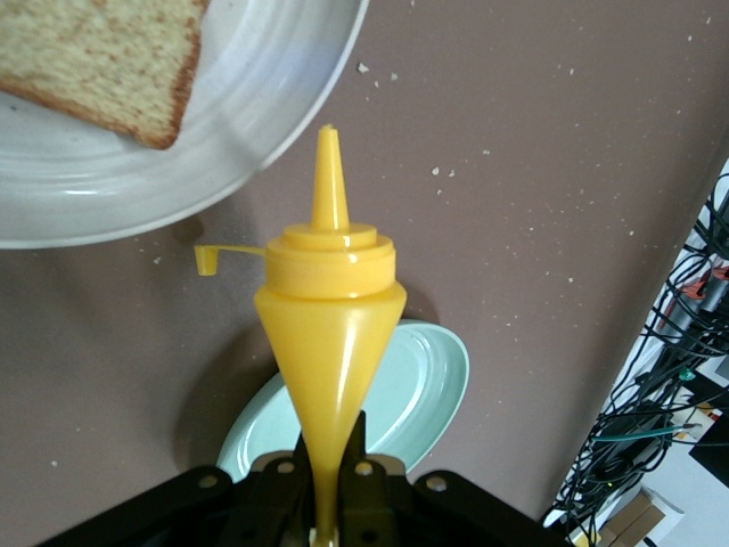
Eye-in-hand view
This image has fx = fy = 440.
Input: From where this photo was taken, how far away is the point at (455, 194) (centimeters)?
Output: About 27.4 centimeters.
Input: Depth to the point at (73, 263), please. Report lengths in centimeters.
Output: Looks like 17.4 centimeters.
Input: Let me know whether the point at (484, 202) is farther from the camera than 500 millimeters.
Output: No
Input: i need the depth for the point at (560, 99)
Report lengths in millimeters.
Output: It's 283 millimeters away.
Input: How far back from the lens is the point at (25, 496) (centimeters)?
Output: 21.6 centimeters.
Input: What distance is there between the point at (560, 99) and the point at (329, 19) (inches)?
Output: Roughly 7.3 inches in a straight line.
